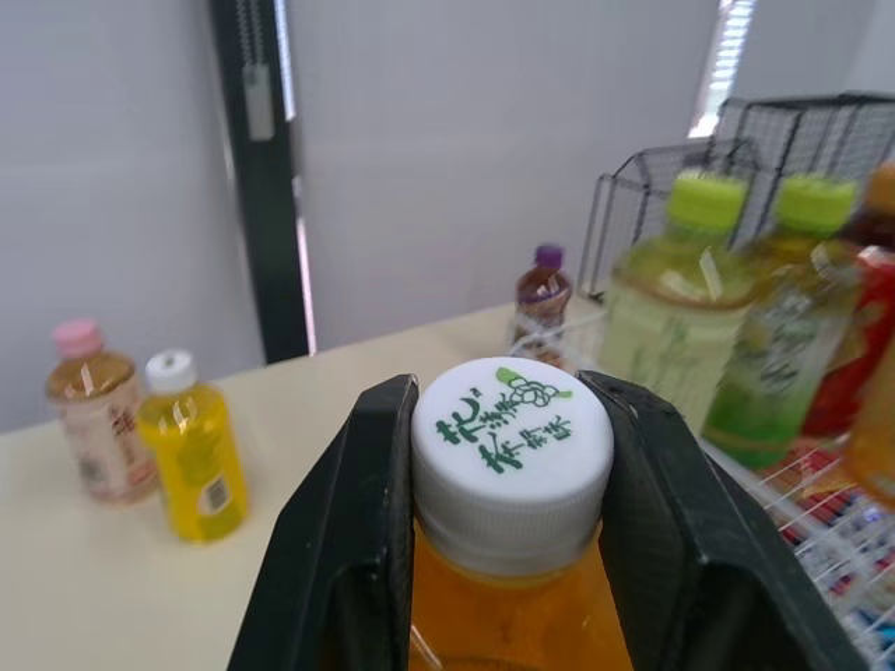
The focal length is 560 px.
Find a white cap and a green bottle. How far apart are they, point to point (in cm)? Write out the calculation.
White cap: at (511, 434), depth ≈ 8.1 cm
Green bottle: at (678, 297), depth ≈ 22.8 cm
Offset in the image plane ≈ 9.1 cm
Depth offset = 22.8 − 8.1 = 14.7 cm
Total distance = √(offset in the image plane² + depth offset²) = √(9.1² + 14.7²) = 17.3 cm
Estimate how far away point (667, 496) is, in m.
0.064
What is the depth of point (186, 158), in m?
0.632
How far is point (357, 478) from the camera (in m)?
0.067
